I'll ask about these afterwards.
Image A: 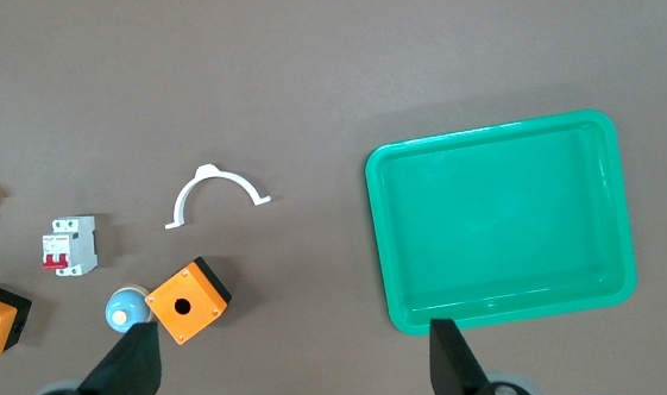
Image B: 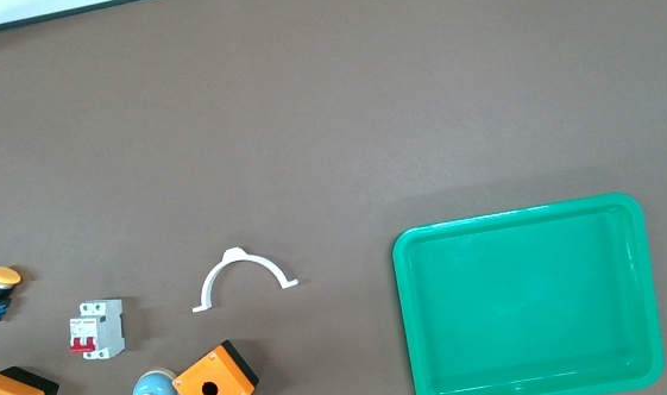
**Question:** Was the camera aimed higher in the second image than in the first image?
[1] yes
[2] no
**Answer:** 1

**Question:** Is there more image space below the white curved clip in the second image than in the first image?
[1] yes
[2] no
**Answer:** 2

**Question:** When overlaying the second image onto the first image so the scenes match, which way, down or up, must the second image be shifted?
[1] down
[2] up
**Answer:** 2

